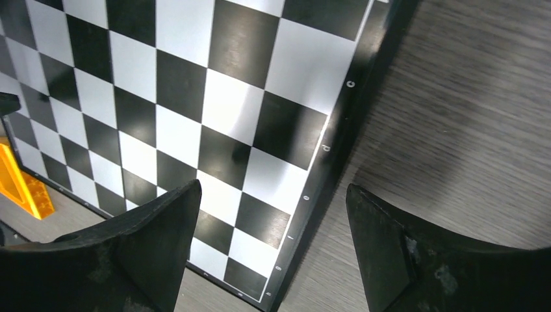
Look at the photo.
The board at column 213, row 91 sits 0.147 m from the camera.
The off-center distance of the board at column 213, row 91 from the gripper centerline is 0.030 m to the left.
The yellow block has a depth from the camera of 0.297 m.
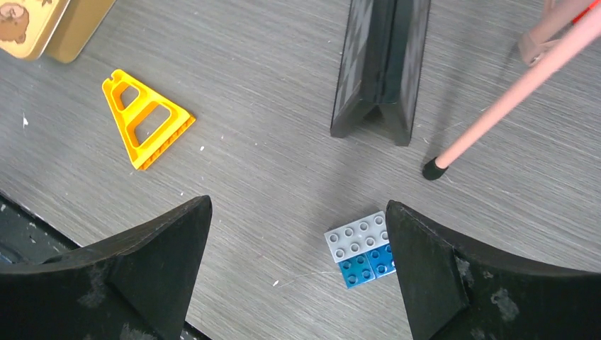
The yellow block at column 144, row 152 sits 0.379 m from the camera.
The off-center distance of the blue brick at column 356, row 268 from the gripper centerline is 0.059 m to the right.
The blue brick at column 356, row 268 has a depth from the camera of 0.318 m.
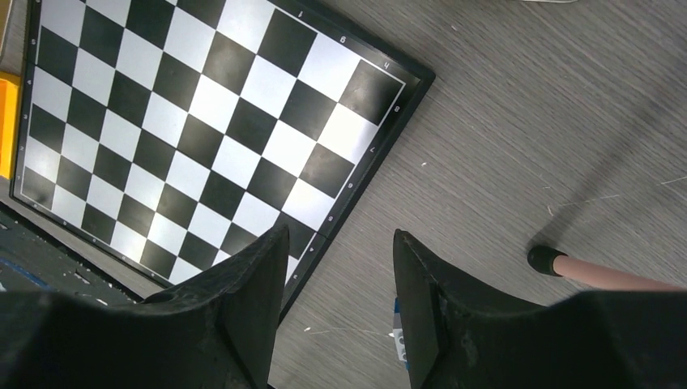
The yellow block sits 0.309 m from the camera.
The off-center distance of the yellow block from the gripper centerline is 0.298 m to the left.
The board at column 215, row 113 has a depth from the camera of 0.255 m.
